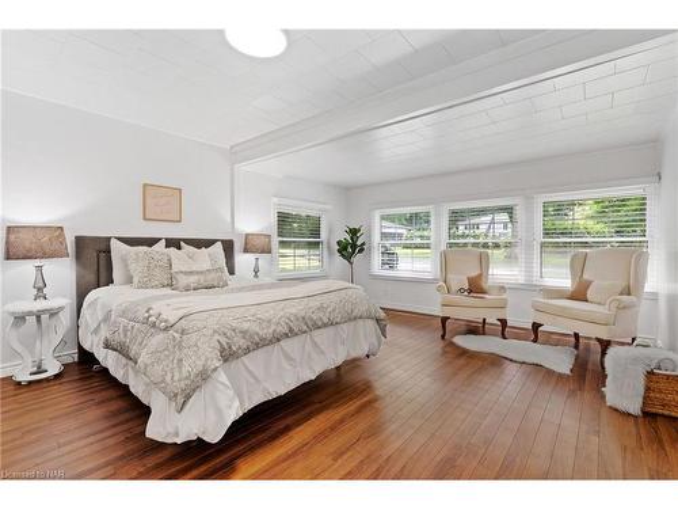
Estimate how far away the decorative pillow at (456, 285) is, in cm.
430.1
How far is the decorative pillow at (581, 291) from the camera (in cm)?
350.4
